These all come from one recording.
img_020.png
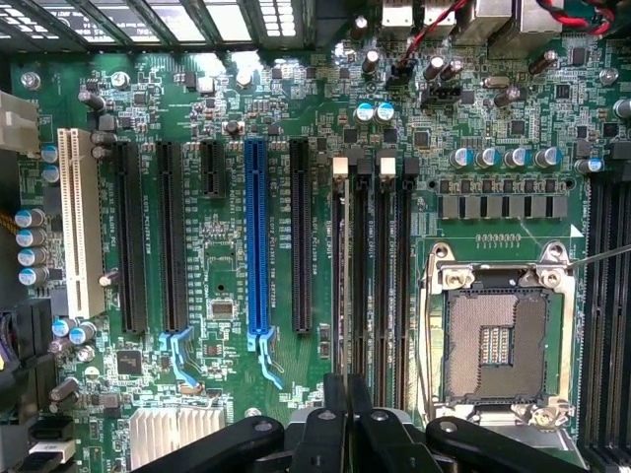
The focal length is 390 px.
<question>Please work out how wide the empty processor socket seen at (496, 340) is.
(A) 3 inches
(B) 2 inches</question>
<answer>B</answer>
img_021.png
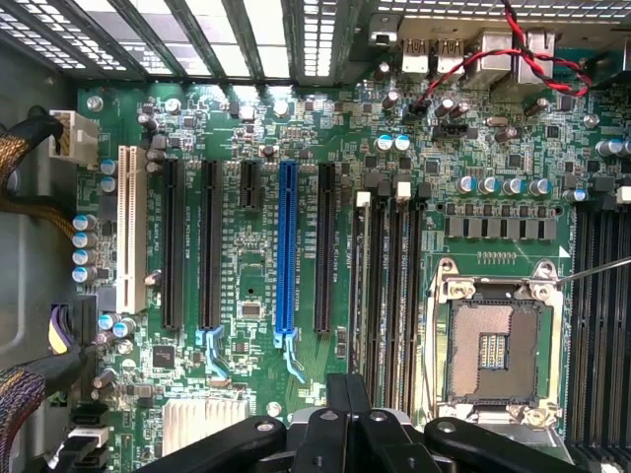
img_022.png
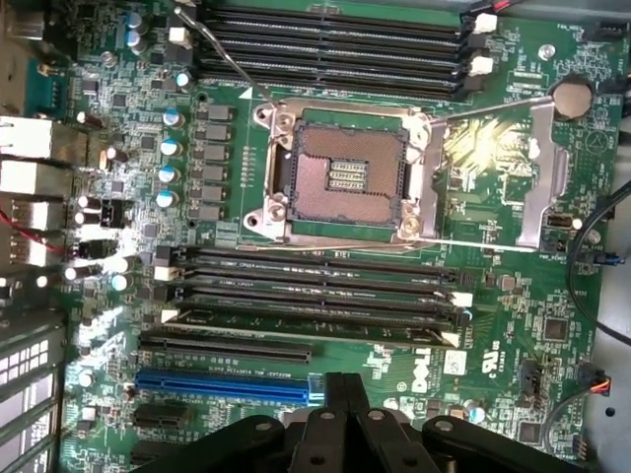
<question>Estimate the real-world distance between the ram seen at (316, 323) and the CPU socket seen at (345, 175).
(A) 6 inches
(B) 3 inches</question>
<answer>B</answer>
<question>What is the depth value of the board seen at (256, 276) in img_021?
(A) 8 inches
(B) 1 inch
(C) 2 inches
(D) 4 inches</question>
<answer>A</answer>
